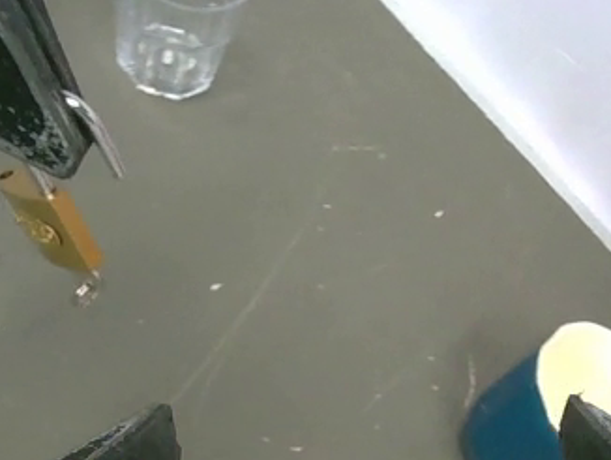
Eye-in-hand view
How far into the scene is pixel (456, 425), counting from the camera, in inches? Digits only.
18.2
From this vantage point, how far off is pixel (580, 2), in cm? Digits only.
57.1
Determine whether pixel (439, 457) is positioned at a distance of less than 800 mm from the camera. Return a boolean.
True
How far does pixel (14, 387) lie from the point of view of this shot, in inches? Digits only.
15.7
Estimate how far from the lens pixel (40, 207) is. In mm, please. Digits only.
247
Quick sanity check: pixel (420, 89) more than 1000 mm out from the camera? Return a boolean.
False
